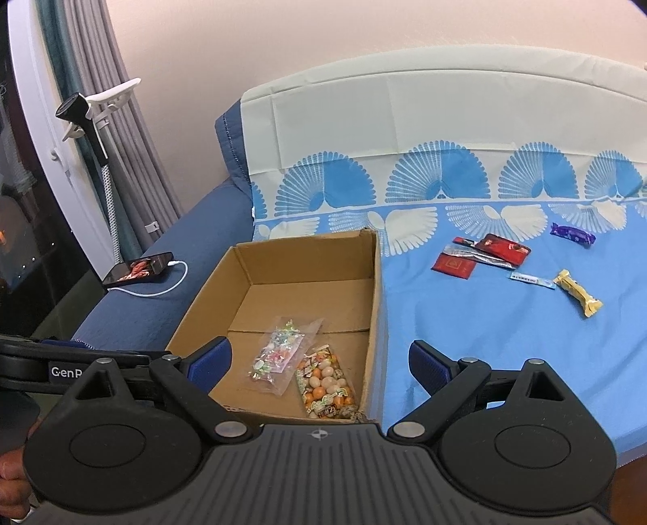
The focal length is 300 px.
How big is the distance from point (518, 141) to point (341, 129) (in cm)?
47.0

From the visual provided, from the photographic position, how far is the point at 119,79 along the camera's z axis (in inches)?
31.08

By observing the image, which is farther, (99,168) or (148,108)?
(148,108)

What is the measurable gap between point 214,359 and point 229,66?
103.2cm

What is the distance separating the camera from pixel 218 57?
0.793 meters

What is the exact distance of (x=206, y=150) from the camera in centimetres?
101.4

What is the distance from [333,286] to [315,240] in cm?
9.6

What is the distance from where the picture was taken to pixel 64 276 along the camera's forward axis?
1.000 meters

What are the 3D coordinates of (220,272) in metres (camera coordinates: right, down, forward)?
(-0.183, 0.004, 0.528)

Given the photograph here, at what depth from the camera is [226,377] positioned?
1.458 feet

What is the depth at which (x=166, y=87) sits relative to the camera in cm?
87.1

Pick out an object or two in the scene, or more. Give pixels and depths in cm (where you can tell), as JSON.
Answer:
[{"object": "small blue-white sachet", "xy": [530, 280], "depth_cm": 47.2}, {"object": "open cardboard box", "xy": [375, 282]}, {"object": "yellow bar", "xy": [578, 297], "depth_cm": 38.2}, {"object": "purple wrapper", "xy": [571, 234], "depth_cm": 50.3}, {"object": "phone", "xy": [139, 268], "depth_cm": 51.2}]

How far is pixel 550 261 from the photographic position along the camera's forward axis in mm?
489

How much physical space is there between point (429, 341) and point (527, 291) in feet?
0.718

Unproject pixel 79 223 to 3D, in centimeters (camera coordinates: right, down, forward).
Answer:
(-97.1, -18.9, 92.0)

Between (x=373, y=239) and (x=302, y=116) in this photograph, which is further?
(x=302, y=116)

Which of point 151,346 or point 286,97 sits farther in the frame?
point 286,97

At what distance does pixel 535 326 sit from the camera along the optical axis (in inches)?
15.50
